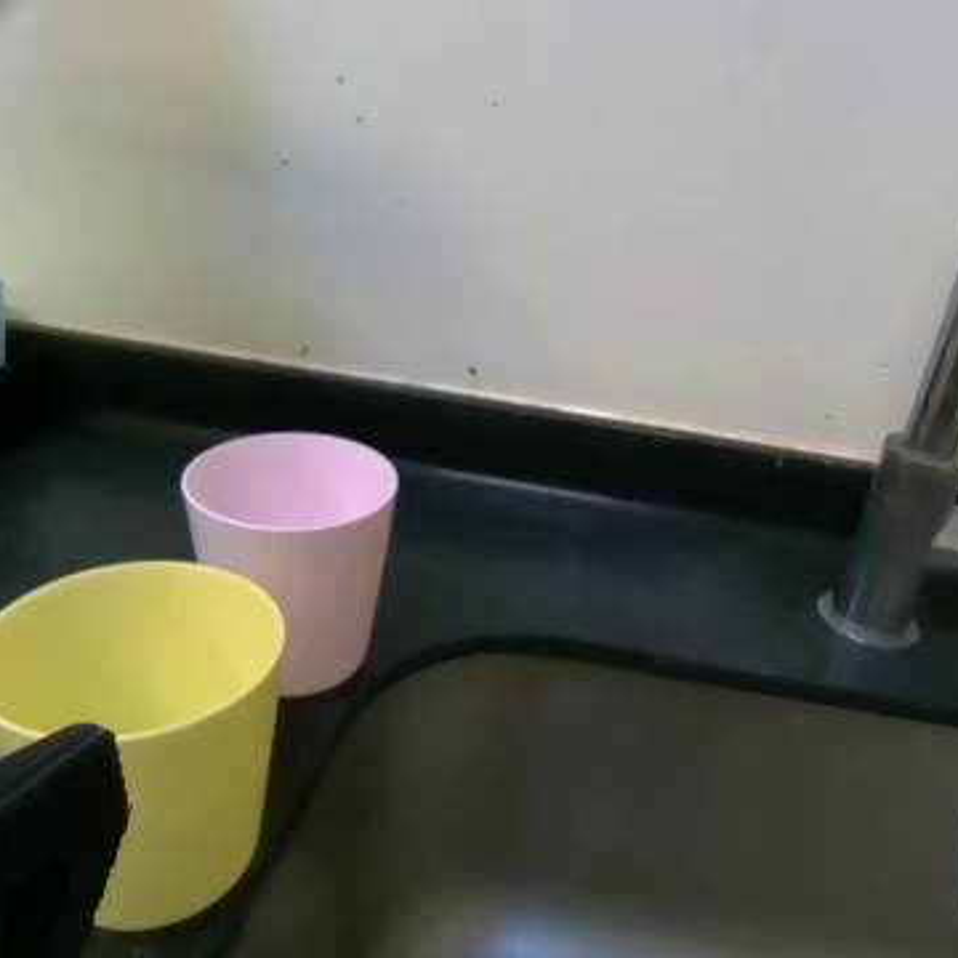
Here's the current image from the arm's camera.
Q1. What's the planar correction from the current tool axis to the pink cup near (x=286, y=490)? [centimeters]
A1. Move the gripper 10.5 cm left and 8.6 cm down.

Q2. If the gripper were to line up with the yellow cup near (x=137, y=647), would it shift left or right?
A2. For the yellow cup near (x=137, y=647), it's left.

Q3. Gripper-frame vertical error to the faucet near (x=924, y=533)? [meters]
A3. The up/down offset of the faucet near (x=924, y=533) from the tool axis, in the end effector's frame, is 0.125 m down.

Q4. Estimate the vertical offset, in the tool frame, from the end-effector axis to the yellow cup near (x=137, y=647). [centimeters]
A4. The gripper should go 9.0 cm down.

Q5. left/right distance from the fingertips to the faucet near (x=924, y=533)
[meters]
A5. My estimate is 0.164 m right.

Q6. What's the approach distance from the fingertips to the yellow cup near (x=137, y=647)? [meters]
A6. Still 0.135 m.

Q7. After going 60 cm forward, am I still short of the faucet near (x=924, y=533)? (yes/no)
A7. no

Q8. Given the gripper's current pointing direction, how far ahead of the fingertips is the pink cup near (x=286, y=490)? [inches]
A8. Still 9.0 in.

